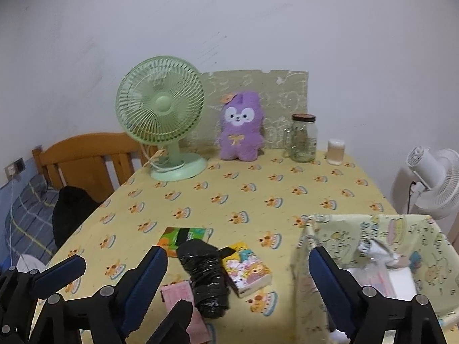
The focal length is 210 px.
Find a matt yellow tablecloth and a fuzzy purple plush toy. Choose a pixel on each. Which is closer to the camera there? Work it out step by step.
Matt yellow tablecloth: at (239, 197), depth: about 45.3 cm
Fuzzy purple plush toy: at (241, 130), depth: about 59.4 cm
Compare the depths: 45.3 < 59.4
Closer: matt yellow tablecloth
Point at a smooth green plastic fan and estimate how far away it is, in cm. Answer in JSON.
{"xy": [160, 113], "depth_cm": 41.2}
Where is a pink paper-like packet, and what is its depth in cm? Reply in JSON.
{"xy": [179, 294], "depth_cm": 23.8}
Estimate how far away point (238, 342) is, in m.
0.19
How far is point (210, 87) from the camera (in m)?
0.63
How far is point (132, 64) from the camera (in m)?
0.59
